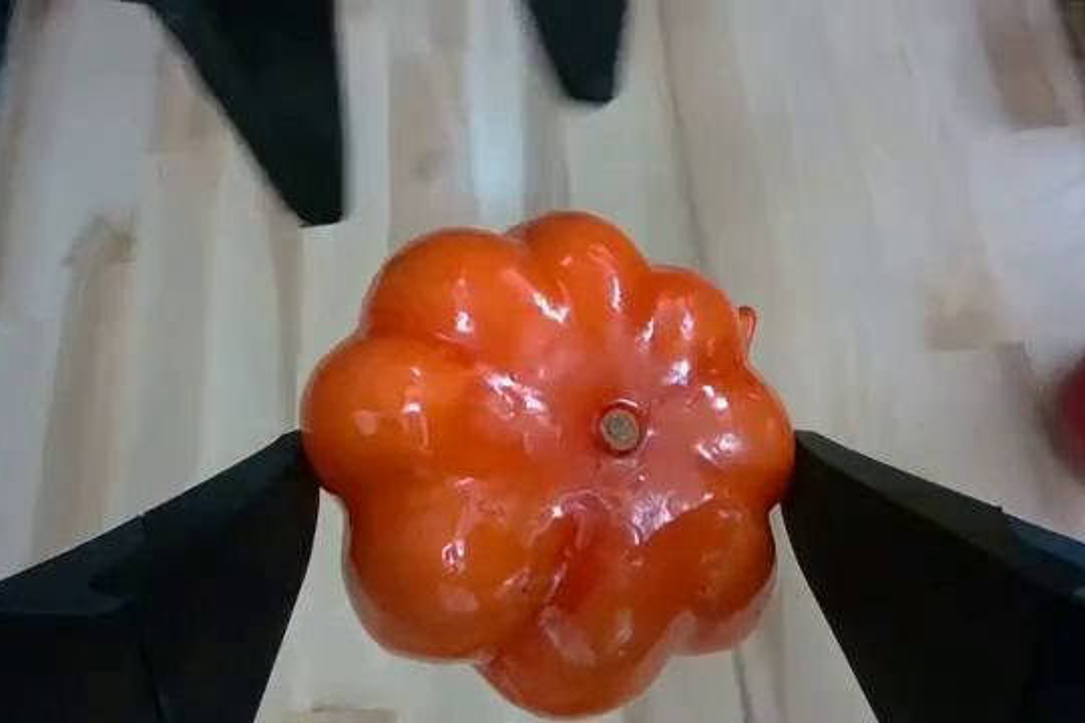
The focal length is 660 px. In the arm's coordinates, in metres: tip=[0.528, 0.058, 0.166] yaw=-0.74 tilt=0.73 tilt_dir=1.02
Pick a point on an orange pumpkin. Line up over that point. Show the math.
Orange pumpkin: pixel (549, 432)
Going straight down, the gripper lands at: (566, 467)
Error right in the image ≈ -0.001 m
Error up in the image ≈ 0.001 m
Image right, in the arm's axes = (cos(yaw), sin(yaw)) = (cos(-0.74), sin(-0.74)) = (0.738, -0.674)
Image up, in the arm's axes = (-sin(yaw), cos(yaw)) = (0.674, 0.738)
Move = error right × image right + error up × image up = -0.001 × (0.738, -0.674) + 0.001 × (0.674, 0.738) = (0.000, 0.001) m
Target = tip + move = (0.528, 0.058) + (0.000, 0.001) = (0.528, 0.059) m
Distance to move = √(0.000² + 0.001²) = 0.001 m
Lined up to begin with (within 0.02 m)? 0.001 < 0.02, so yes
